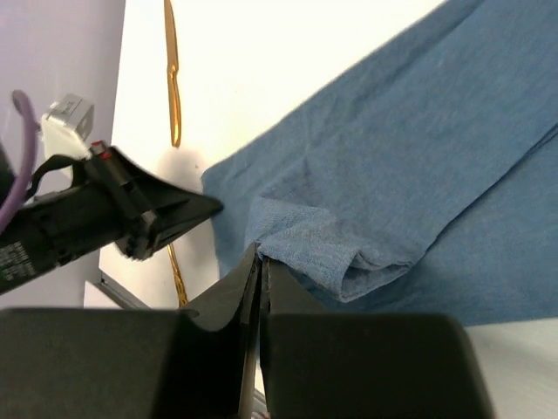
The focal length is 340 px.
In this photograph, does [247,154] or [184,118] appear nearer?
[247,154]

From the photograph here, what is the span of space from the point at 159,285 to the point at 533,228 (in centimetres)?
42.5

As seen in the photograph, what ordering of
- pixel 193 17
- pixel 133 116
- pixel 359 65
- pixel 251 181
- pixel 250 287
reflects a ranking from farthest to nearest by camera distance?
pixel 133 116 → pixel 193 17 → pixel 251 181 → pixel 359 65 → pixel 250 287

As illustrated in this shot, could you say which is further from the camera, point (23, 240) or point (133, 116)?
point (133, 116)

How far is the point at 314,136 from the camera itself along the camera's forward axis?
0.297 m

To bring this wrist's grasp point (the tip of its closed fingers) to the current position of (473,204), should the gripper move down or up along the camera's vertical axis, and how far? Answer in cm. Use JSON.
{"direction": "up", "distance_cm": 2.3}

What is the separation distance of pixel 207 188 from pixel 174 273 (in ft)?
0.409

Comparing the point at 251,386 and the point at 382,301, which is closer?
the point at 251,386

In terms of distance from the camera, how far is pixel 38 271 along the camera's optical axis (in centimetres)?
26.2

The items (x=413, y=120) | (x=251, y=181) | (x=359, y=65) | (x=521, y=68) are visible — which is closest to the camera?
(x=521, y=68)

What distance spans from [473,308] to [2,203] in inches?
12.75

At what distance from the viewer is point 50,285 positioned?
23.13 inches

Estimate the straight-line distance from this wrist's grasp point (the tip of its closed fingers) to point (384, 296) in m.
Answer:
0.133

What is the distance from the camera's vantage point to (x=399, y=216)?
0.244 meters

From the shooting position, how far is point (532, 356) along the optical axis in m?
0.195

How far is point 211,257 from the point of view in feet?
1.287

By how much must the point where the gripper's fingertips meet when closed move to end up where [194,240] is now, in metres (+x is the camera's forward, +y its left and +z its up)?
(0.264, 0.096, -0.015)

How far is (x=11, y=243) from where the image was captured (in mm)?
245

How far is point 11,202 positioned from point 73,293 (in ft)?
1.481

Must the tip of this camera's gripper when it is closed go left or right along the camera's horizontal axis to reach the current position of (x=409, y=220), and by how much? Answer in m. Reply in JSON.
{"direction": "right", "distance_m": 0.098}

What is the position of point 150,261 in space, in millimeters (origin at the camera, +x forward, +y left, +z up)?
(486, 184, -67)

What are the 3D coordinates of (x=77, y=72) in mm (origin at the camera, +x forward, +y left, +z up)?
(560, 335, 235)

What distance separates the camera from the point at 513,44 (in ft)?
0.660

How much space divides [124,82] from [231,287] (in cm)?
56.2

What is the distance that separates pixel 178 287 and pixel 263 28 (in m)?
0.316

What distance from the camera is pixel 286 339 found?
32mm

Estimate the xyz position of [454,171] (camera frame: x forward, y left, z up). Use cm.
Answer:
(22.2, -11.5, 2.8)
